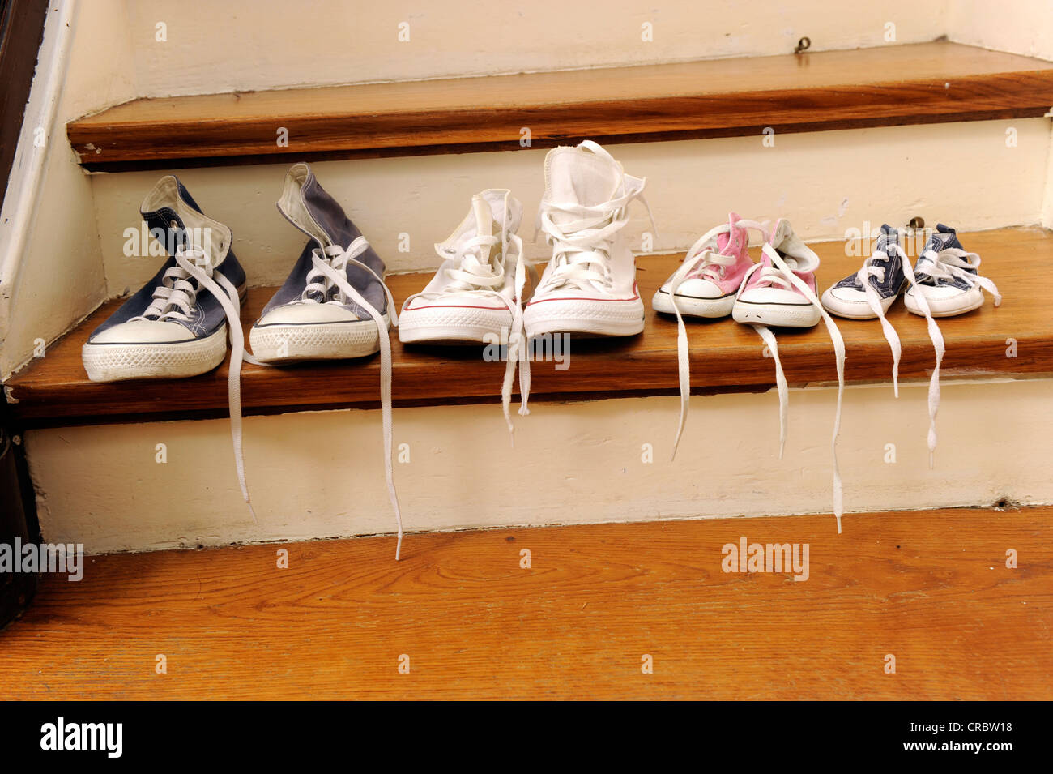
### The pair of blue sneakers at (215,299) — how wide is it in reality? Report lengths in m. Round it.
0.24 m

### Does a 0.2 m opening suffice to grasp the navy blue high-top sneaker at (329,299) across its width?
Yes

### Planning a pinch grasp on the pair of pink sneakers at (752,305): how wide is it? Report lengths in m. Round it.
0.13 m

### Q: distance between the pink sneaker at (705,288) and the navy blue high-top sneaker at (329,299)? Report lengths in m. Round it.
0.30 m

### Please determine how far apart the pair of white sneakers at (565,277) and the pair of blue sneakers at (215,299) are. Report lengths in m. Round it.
0.29 m

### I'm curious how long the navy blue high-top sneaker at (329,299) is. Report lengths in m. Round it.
0.32 m

